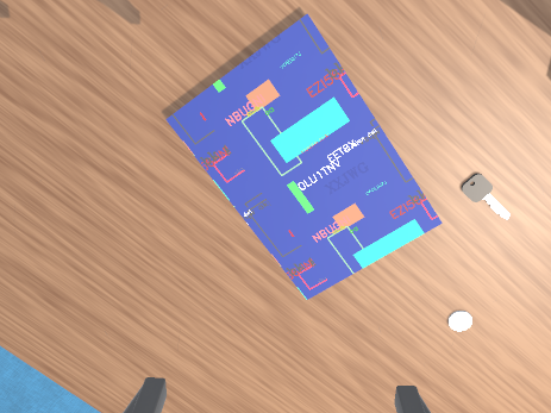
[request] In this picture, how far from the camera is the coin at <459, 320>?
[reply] roughly 44.2 cm
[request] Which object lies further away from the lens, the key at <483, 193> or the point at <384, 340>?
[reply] the point at <384, 340>
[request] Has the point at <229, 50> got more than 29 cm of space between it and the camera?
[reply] yes
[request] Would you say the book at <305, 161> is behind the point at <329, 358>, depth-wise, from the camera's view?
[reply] no
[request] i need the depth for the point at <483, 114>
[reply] roughly 37.4 cm
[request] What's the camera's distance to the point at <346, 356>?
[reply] roughly 46.8 cm
